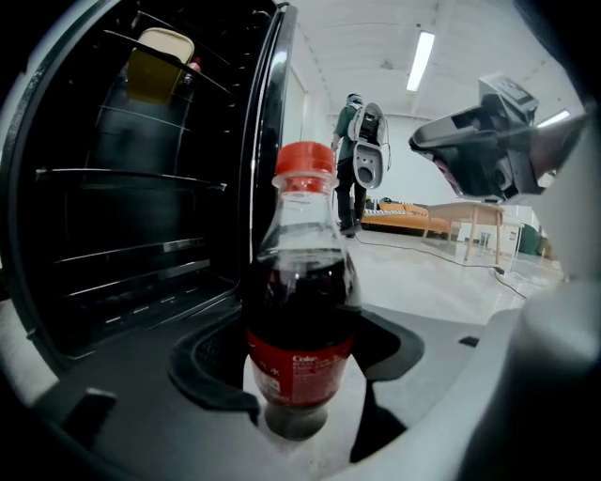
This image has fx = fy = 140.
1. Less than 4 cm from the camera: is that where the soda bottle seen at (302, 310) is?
No
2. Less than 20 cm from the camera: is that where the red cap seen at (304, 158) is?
Yes
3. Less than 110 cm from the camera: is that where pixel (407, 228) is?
No
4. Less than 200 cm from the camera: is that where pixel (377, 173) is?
Yes
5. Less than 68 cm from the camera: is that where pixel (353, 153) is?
No
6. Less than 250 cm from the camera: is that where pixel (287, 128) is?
Yes
